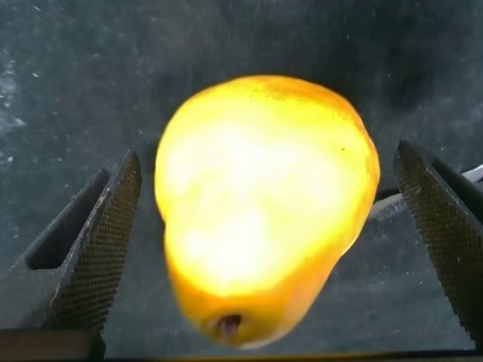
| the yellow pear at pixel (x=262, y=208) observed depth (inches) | 3 |
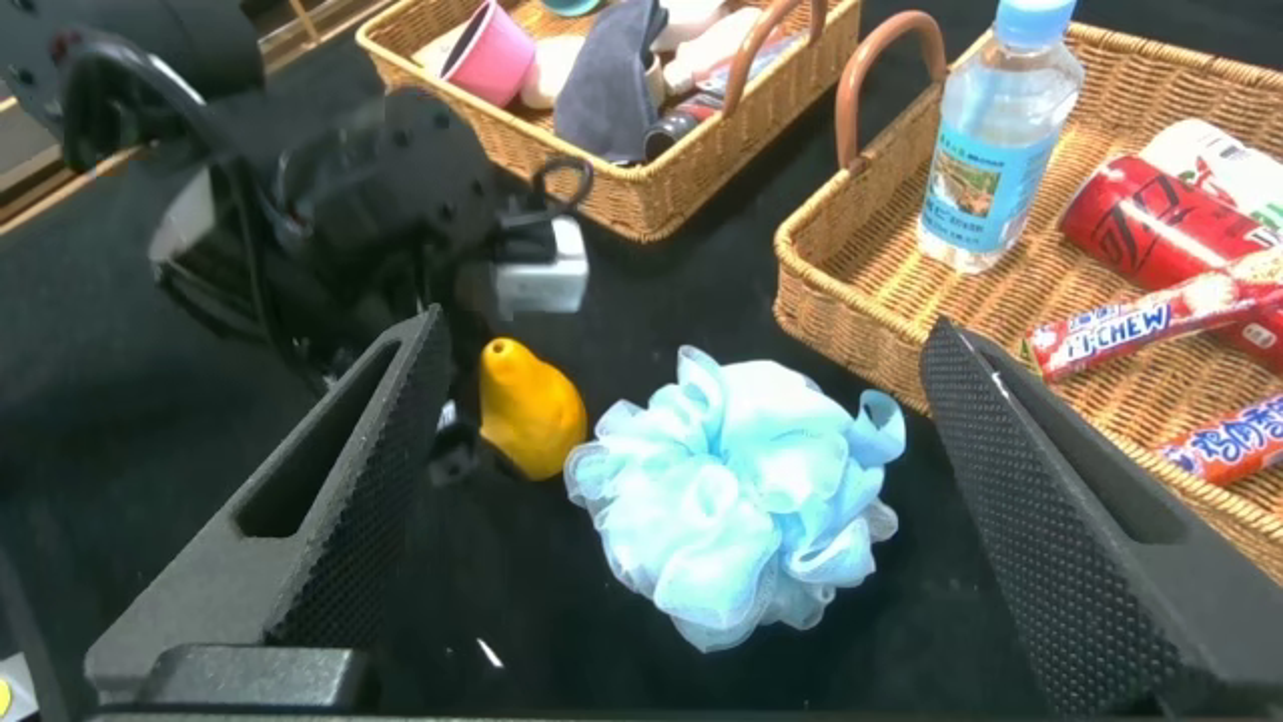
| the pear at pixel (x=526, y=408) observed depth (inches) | 14 |
